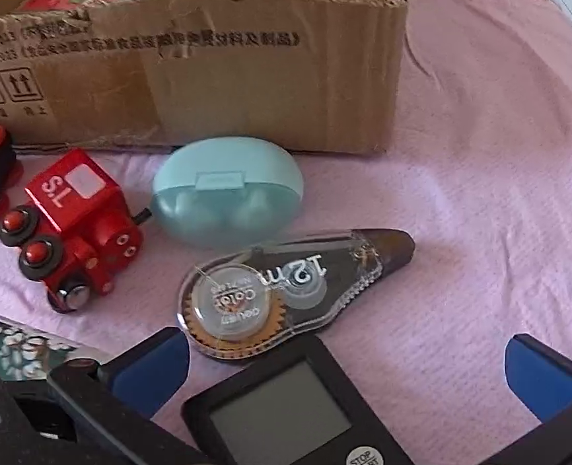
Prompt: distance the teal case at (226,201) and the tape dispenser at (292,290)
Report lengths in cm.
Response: 4.0

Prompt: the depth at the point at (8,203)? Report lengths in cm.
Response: 20.7

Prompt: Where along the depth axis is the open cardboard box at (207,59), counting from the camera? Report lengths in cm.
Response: 17.3

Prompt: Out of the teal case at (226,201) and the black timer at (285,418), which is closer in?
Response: black timer

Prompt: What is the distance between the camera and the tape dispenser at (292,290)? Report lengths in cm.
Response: 16.6

